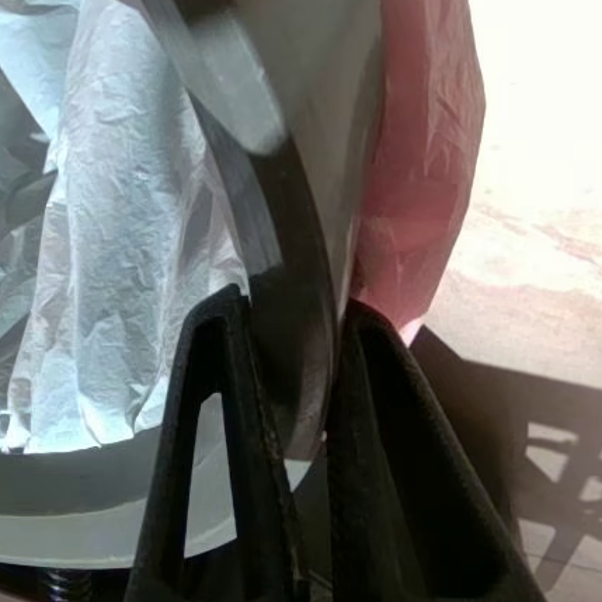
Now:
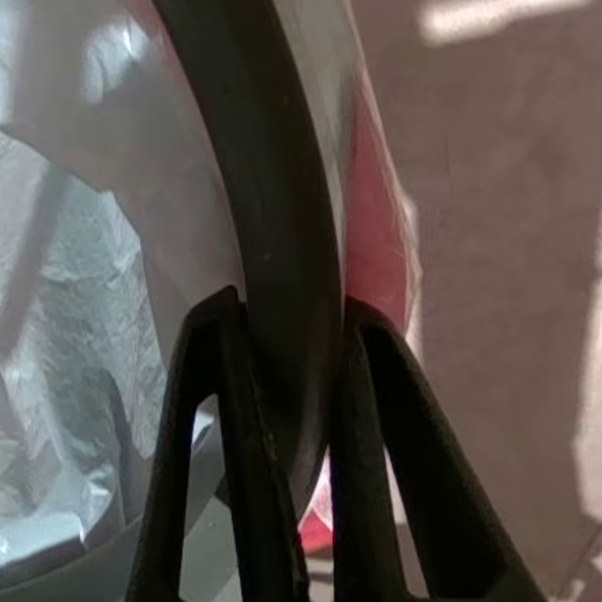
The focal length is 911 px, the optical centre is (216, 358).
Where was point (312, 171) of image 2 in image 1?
on the gripper
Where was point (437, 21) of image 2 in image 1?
out of view
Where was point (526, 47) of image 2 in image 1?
out of view
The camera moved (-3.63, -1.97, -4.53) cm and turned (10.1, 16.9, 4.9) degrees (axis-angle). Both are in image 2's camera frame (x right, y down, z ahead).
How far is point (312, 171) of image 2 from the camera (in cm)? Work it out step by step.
Same point in image 1: it moves with the camera, so can't triangulate
Depth by eye ≈ 10.2 cm
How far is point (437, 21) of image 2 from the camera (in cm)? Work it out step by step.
Same point in image 1: out of view, so can't triangulate
Depth by eye ≈ 37.5 cm
